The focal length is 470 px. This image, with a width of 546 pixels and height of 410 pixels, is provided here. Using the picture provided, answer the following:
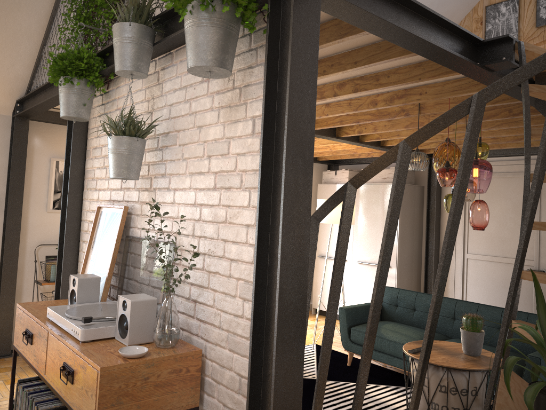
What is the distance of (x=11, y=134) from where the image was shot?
475 cm

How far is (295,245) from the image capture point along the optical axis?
158cm

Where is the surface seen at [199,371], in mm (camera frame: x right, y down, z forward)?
(-304, 771, 1957)

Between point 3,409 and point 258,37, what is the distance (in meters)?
3.34

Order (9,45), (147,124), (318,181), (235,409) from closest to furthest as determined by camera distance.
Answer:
(235,409) → (147,124) → (9,45) → (318,181)

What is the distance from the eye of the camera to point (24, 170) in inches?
185

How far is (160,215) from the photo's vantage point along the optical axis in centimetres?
208

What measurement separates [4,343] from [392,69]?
4.36m

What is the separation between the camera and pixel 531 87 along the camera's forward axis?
92.7 inches

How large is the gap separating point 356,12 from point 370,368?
3974 millimetres

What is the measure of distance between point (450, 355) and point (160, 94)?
262cm

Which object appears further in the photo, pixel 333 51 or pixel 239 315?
pixel 333 51

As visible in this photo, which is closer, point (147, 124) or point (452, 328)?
point (147, 124)

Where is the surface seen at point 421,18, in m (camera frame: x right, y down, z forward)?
(0.69, -0.77, 2.20)

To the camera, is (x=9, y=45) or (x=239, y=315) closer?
(x=239, y=315)

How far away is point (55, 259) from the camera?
4908 millimetres

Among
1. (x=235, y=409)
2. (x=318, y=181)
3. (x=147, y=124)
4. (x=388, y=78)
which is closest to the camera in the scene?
(x=235, y=409)

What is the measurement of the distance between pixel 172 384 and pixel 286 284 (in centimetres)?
71

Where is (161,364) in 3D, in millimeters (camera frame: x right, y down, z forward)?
(-436, 701, 1843)

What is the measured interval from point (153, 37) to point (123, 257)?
1.19m

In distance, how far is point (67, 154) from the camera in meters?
3.36

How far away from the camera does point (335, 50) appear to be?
2740mm

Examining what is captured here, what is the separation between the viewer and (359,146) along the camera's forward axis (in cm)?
547
